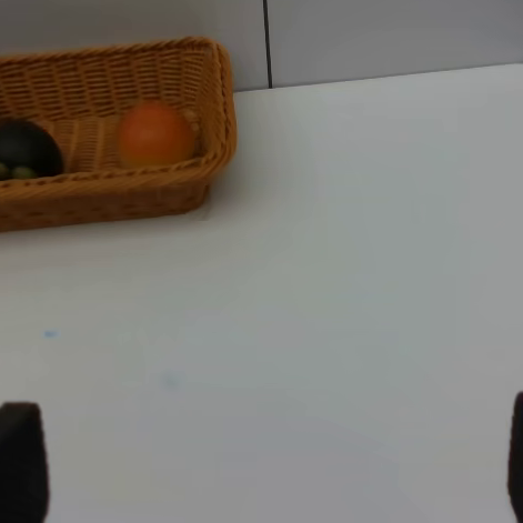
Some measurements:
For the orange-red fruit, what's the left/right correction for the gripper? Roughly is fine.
Left 3in.

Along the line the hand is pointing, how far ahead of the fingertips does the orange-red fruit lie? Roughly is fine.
17in.

